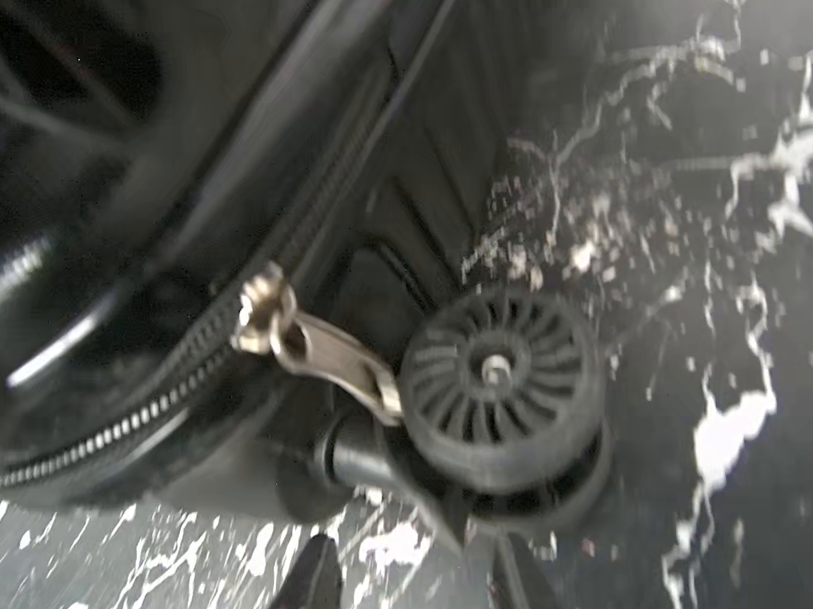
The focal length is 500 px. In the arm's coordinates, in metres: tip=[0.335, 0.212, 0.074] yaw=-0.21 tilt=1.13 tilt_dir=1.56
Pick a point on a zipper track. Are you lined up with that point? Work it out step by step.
Zipper track: at (204, 354)
Where the gripper would land if it went straight down: (505, 594)
Error right in the picture ≈ -0.026 m
Error up in the picture ≈ 0.027 m
Picture right, in the arm's axes = (cos(yaw), sin(yaw)) = (cos(-0.21), sin(-0.21)) = (0.978, -0.208)
Picture up, in the arm's axes = (-sin(yaw), cos(yaw)) = (0.208, 0.978)
Move = error right × picture right + error up × picture up = -0.026 × (0.978, -0.208) + 0.027 × (0.208, 0.978) = (-0.020, 0.032) m
Target = tip + move = (0.335, 0.212) + (-0.020, 0.032) = (0.315, 0.244) m
Length of the move = √((-0.020)² + 0.032²) = 0.038 m
Lined up (within 0.02 m)? 0.038 ≥ 0.02, so no
